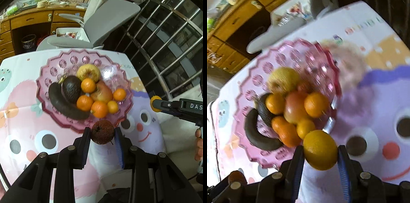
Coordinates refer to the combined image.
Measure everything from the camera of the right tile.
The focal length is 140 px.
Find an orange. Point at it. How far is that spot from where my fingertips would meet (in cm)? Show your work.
Where the fingertips would meet: at (321, 151), depth: about 12.9 cm
Orange: at (320, 149), depth: about 11.1 cm
Ahead = object depth - fingertip depth = 11.1 - 12.9 = -1.8 cm
Right of the fingertips: about -0.1 cm
Down from the fingertips: about -0.6 cm
Total distance = sqrt(ahead^2 + right^2 + down^2) = sqrt((-1.8)^2 + (-0.1)^2 + (-0.6)^2) = 1.9 cm
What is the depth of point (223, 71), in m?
1.29
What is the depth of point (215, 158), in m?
0.63
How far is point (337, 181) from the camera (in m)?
0.25
